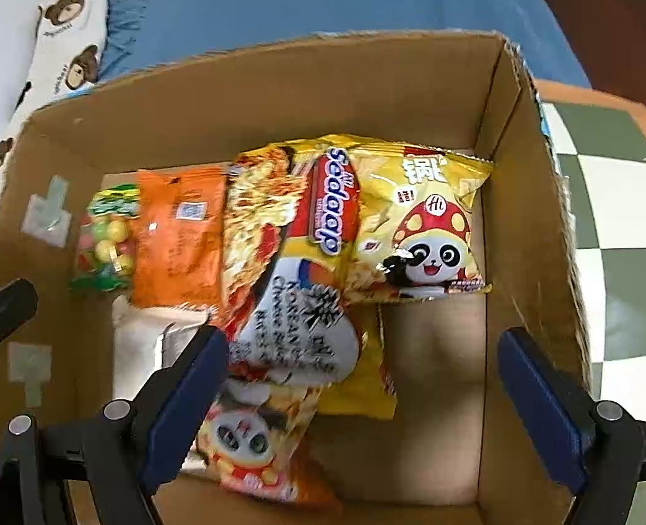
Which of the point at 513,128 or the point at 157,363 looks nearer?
the point at 513,128

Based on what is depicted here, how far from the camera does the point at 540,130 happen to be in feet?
0.412

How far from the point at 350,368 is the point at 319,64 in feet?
0.509

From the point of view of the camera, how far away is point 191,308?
0.244 metres

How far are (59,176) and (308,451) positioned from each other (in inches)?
10.73

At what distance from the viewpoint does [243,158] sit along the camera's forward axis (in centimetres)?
24.1

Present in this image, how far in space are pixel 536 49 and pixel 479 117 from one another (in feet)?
1.794

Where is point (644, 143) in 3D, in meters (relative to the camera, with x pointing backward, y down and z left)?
(-0.216, -0.090, -0.258)

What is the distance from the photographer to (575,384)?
76 millimetres

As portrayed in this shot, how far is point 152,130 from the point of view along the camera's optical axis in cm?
22.9

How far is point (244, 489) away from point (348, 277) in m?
0.134

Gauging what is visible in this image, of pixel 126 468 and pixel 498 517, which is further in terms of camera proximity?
pixel 498 517

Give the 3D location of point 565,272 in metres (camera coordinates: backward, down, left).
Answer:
(-0.119, 0.006, -0.087)

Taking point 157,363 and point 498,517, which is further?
point 157,363

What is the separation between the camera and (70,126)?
0.723 ft

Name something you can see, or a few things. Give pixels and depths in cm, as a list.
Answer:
- small panda snack [252,443]: 17.7 cm
- open cardboard box [277,91]: 18.9 cm
- green watermelon candy bag [108,239]: 24.7 cm
- orange packet [178,239]: 22.9 cm
- Sedaap noodle pack [296,252]: 20.4 cm
- yellow panda chip bag [420,223]: 18.8 cm

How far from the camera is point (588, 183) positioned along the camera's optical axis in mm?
211

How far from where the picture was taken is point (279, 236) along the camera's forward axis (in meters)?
0.209
